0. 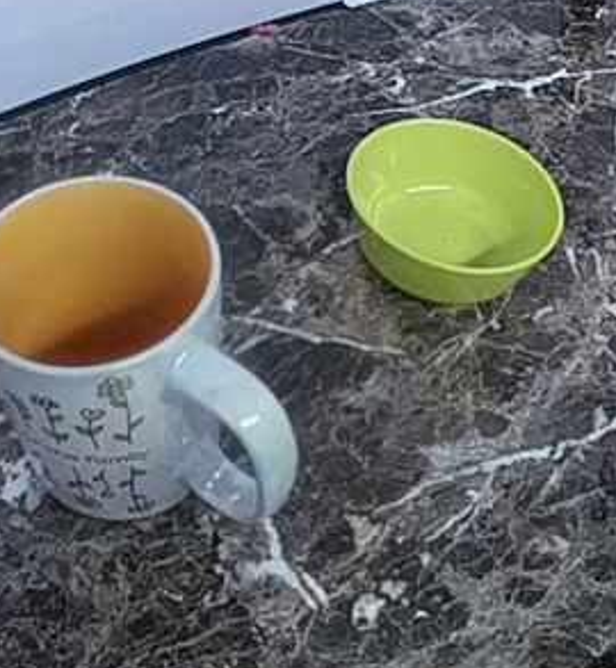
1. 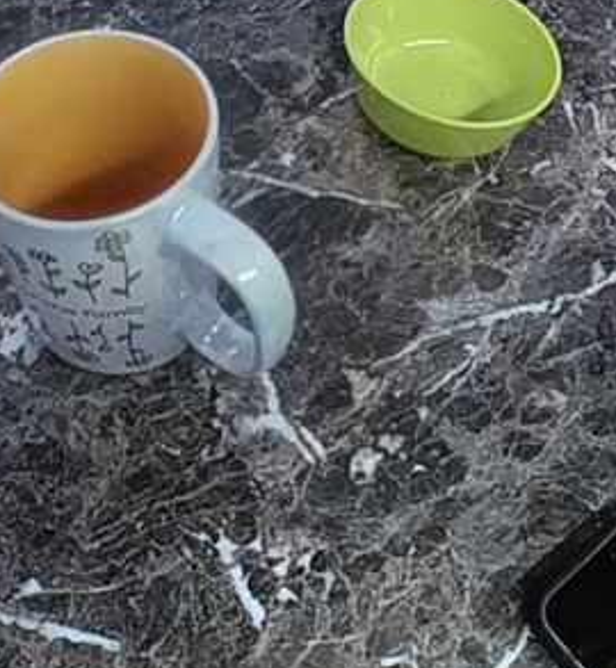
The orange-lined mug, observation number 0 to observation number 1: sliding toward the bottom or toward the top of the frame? Toward the top.
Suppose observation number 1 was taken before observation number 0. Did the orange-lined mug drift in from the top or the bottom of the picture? The top.
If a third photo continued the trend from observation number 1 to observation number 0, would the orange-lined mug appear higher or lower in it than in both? Lower.
